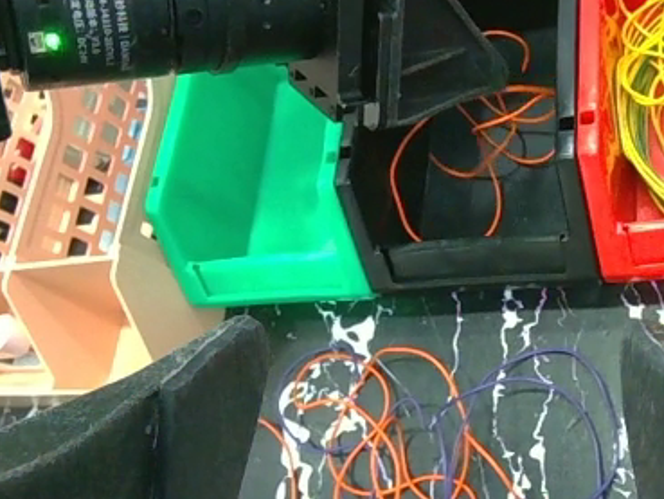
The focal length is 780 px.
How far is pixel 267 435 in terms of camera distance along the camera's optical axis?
452mm

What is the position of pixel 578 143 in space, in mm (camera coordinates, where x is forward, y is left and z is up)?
(321, -105, 45)

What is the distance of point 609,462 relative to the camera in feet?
1.13

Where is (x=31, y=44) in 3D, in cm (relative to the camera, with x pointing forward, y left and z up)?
(25.7, 8.9, 6.3)

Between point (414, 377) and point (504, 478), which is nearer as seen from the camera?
point (504, 478)

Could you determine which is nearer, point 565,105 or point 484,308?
point 565,105

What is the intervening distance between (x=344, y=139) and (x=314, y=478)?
0.592 ft

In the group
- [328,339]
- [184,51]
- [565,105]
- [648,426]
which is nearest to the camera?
[648,426]

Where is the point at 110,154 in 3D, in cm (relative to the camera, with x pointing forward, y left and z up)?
(54.7, 14.1, 6.3)

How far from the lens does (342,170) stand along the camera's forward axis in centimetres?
38.4

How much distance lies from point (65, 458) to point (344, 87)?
9.29 inches

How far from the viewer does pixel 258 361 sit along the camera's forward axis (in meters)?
0.15

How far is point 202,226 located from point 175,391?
36.6 centimetres

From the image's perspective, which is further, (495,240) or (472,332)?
(472,332)

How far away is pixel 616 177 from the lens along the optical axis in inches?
13.33

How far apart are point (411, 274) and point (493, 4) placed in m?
0.17

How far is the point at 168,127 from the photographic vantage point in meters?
0.46

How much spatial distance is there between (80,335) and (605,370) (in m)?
0.32

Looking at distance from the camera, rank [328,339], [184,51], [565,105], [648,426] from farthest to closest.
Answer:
1. [328,339]
2. [565,105]
3. [184,51]
4. [648,426]

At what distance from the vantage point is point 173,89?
1.556 ft

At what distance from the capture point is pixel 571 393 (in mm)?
364

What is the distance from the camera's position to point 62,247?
1.671ft

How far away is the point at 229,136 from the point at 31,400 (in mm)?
222
